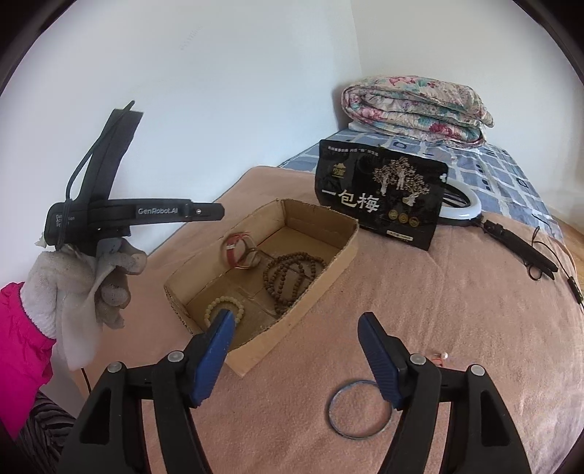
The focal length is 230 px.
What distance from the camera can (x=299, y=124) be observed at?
2.549ft

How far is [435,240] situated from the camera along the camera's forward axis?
352 millimetres

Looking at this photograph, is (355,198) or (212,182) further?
(212,182)

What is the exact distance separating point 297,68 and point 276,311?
859mm

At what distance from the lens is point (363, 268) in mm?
333

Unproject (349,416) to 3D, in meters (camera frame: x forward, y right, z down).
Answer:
(0.185, 0.058, 0.171)

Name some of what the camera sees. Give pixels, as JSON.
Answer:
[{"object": "thin blue bangle", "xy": [360, 408]}, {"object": "cardboard box", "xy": [321, 288]}]

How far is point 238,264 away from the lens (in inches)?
14.29

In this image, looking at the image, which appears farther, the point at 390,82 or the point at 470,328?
the point at 390,82

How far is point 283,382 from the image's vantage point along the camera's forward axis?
8.90 inches

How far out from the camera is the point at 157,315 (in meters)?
0.320

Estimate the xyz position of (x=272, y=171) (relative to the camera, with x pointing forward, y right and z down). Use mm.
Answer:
(625, -62, -240)

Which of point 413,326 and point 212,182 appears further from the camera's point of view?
point 212,182

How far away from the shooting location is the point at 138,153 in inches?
14.13

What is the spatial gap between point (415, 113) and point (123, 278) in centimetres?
115.8

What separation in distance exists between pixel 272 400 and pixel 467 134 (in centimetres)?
117.4

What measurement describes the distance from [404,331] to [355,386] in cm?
9.4

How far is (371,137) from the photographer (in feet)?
2.917
